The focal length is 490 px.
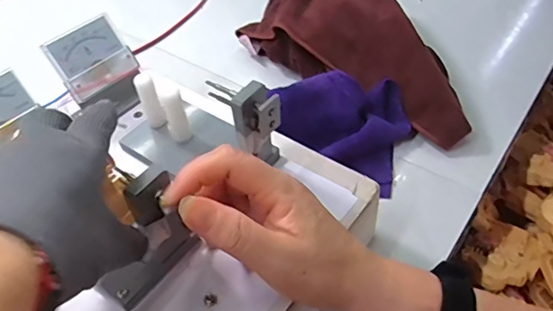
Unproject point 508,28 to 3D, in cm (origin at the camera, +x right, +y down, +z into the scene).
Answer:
(31.5, -17.1, 64.5)

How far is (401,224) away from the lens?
436 millimetres

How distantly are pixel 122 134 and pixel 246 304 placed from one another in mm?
197

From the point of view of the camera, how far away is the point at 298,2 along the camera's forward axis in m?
0.554

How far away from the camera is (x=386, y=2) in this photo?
1.784 ft

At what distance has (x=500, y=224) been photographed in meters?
0.547

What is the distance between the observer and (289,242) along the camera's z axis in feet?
0.871

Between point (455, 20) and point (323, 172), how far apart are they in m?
0.393

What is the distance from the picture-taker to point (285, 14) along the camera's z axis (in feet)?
1.768

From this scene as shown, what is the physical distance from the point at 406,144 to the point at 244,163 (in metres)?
0.277

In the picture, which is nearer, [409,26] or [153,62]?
[409,26]

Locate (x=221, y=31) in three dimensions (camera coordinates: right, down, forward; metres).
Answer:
(-0.075, -0.172, 0.668)

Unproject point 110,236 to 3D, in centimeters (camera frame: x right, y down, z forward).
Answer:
(-7.8, 3.8, 23.4)

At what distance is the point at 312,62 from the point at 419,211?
20.1 cm

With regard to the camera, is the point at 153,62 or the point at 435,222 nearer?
the point at 435,222

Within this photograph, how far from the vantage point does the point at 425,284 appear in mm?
297

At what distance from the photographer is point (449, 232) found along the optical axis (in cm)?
42.7

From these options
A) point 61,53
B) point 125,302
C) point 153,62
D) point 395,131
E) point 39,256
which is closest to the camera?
point 39,256

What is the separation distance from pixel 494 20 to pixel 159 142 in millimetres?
495

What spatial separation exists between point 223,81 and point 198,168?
1.085 feet

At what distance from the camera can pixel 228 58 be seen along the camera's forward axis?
62.5cm

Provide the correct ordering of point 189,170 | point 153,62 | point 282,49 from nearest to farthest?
point 189,170
point 282,49
point 153,62
